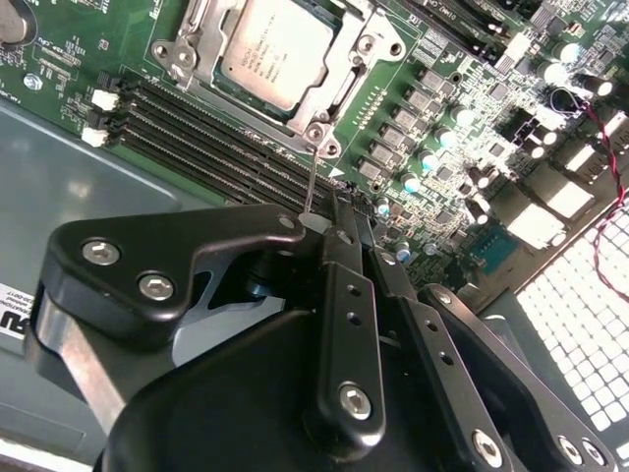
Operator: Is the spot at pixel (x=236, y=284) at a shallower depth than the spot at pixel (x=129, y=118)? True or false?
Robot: True
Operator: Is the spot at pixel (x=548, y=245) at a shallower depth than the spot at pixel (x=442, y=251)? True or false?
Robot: True
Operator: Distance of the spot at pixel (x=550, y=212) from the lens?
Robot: Roughly 186 mm.
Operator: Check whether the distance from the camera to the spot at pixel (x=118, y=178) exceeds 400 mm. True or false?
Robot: False
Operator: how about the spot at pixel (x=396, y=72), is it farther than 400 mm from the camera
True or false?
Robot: False
